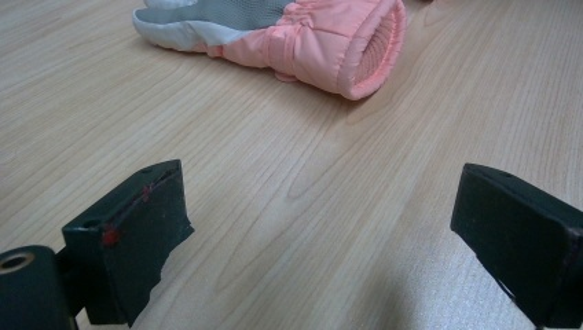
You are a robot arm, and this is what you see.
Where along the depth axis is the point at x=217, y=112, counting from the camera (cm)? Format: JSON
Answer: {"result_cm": 18.1}
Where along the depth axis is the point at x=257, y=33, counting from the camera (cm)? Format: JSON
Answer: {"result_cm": 18.5}
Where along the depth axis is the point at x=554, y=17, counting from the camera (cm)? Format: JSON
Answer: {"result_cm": 23.3}
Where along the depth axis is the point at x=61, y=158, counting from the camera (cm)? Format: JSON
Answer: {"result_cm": 16.4}
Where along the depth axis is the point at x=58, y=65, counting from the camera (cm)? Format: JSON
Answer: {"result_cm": 22.1}
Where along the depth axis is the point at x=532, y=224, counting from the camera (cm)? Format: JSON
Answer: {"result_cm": 6.5}
